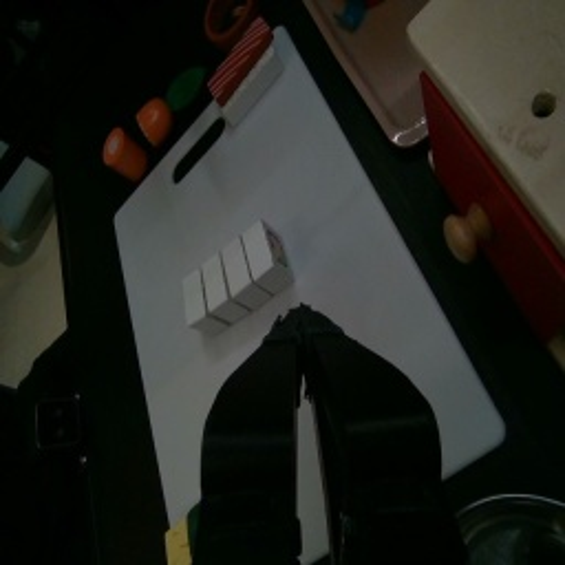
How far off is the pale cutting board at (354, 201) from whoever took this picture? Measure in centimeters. 29.8
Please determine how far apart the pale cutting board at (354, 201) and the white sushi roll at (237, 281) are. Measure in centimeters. 11.2
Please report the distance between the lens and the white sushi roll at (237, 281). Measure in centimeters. 29.2
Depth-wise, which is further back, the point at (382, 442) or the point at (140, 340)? point at (140, 340)
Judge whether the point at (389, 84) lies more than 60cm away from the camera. No.
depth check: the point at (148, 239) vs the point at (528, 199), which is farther point at (148, 239)
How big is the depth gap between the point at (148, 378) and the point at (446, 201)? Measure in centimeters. 10.7
